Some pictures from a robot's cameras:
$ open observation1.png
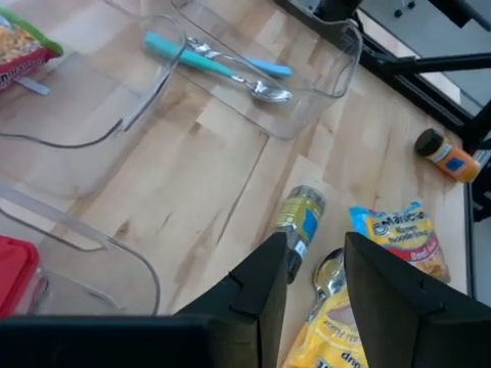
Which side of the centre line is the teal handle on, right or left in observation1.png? Left
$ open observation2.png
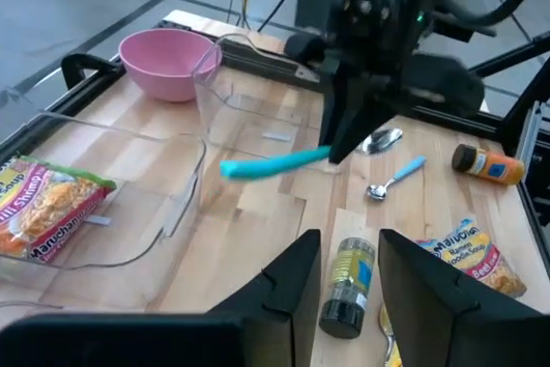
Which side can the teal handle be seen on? Right
